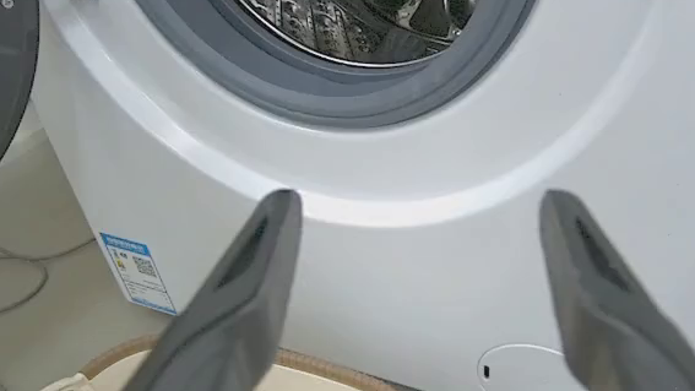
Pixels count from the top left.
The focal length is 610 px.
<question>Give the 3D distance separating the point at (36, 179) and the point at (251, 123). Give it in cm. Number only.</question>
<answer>74</answer>
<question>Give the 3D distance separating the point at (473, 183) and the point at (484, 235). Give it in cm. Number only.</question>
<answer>4</answer>
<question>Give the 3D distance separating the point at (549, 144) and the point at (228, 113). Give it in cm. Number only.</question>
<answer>26</answer>
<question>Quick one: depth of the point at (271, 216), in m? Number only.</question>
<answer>0.10</answer>
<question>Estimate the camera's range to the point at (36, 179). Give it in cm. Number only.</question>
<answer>109</answer>
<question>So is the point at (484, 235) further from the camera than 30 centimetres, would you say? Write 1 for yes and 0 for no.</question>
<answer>1</answer>
